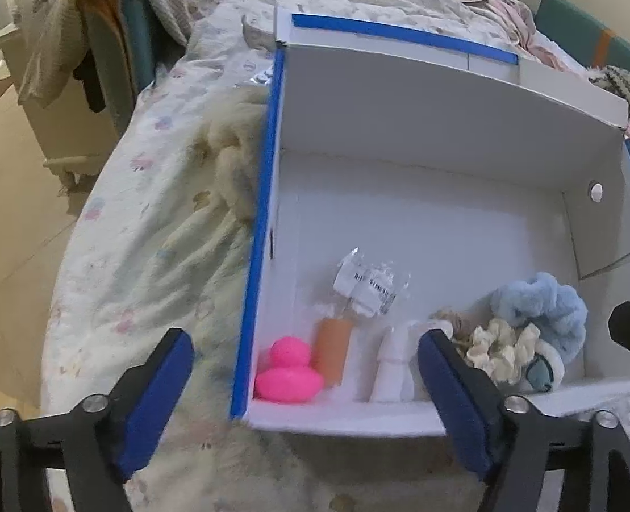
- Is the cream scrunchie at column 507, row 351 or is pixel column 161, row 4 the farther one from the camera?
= pixel column 161, row 4
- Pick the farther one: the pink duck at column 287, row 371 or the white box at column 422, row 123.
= white box
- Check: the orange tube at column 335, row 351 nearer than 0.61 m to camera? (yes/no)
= Yes
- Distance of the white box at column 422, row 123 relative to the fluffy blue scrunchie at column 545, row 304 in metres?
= 0.18
